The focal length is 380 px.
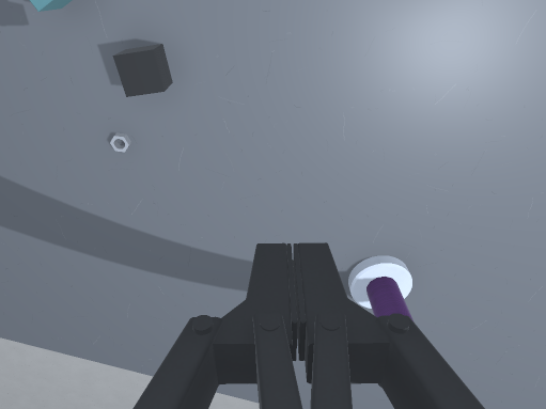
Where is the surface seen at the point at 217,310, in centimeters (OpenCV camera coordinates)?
(-8.9, 16.8, 59.7)

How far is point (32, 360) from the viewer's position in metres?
1.623

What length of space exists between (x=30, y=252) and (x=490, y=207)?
2.105ft

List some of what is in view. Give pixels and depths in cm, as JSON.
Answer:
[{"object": "nut", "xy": [118, 145], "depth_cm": 44.8}, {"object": "block", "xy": [143, 69], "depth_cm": 37.1}]

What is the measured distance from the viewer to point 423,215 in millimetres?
513

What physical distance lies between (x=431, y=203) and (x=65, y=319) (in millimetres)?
585

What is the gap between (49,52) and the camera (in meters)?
0.398

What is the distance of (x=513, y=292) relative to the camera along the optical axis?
0.588 m

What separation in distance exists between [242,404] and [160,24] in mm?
1832

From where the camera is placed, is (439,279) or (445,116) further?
(439,279)

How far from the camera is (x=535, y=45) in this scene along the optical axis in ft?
1.334

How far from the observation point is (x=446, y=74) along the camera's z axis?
41.9 cm

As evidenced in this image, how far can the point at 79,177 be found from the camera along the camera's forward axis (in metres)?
0.473

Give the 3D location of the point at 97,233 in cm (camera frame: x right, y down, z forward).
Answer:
(-24.4, 4.0, 51.7)

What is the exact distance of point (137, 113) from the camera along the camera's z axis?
43.4cm

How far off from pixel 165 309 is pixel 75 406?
1.655 meters
